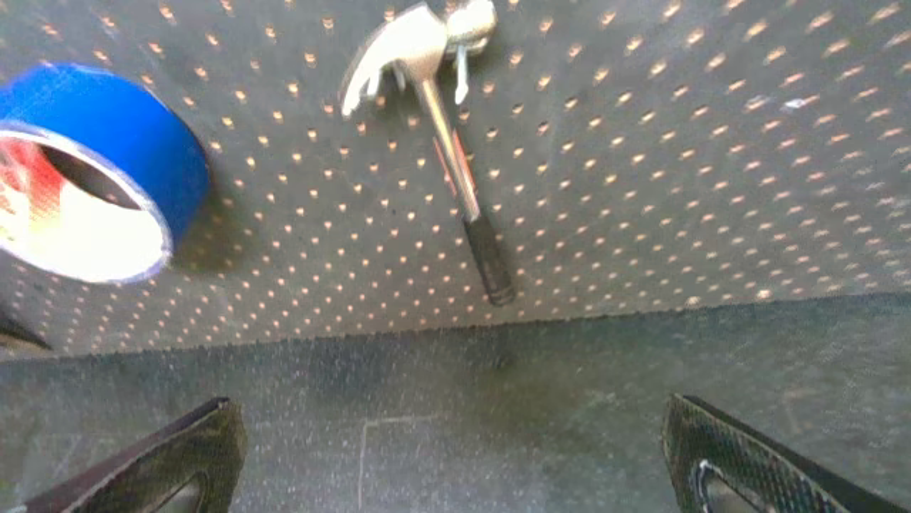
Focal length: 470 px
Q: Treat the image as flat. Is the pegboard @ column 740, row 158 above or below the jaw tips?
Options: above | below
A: above
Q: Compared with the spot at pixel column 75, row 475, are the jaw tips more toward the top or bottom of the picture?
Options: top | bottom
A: top
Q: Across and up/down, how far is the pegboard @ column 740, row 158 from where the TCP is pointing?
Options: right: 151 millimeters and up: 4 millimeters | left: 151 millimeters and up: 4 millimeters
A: right: 151 millimeters and up: 4 millimeters
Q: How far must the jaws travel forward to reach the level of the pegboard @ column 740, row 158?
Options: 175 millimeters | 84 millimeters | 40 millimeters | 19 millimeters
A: 175 millimeters
